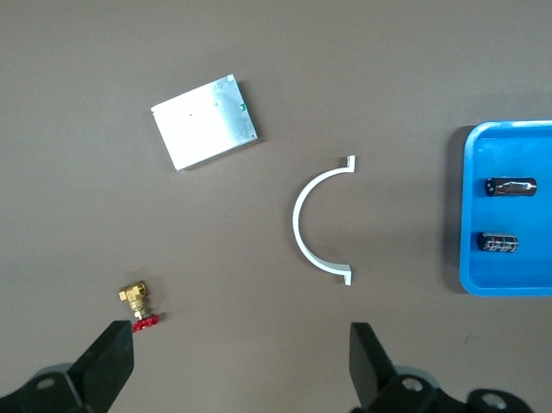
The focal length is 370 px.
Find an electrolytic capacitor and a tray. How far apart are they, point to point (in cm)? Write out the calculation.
Electrolytic capacitor: at (497, 186), depth: about 54.2 cm
Tray: at (501, 148), depth: about 56.1 cm
Offset across the image: about 6.2 cm
Depth offset = 56.1 - 54.2 = 1.9 cm
Total distance = sqrt(offset across the image^2 + depth offset^2) = sqrt(6.2^2 + 1.9^2) = 6.5 cm
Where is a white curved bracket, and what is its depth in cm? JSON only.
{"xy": [340, 269], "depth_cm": 57.1}
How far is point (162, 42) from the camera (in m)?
0.562
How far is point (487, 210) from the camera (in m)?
0.573
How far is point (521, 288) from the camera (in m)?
0.555
